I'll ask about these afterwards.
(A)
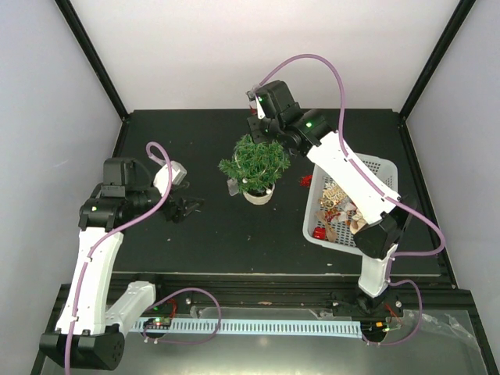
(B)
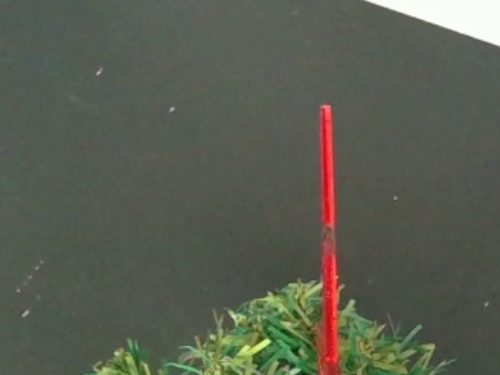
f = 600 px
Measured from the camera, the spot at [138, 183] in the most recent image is 50.7 cm away.
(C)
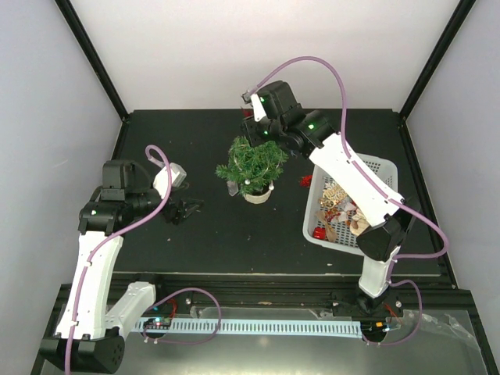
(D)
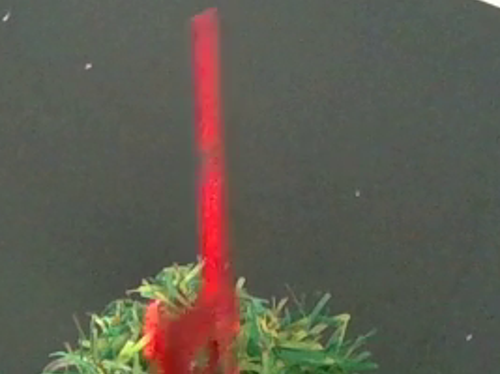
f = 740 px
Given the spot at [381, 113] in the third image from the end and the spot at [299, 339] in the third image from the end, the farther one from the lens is the spot at [381, 113] in the third image from the end.
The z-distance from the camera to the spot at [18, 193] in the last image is 48.1 cm.
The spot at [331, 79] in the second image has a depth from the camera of 52.7 cm.
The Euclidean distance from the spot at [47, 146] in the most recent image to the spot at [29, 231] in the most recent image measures 6.4 cm.
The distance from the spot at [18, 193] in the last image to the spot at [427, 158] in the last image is 26.9 cm.
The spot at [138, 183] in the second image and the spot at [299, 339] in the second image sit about 33.7 cm from each other.
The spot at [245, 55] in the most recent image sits 53.2 cm from the camera.
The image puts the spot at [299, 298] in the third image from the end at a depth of 20.9 cm.
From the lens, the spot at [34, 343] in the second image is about 45.5 cm away.
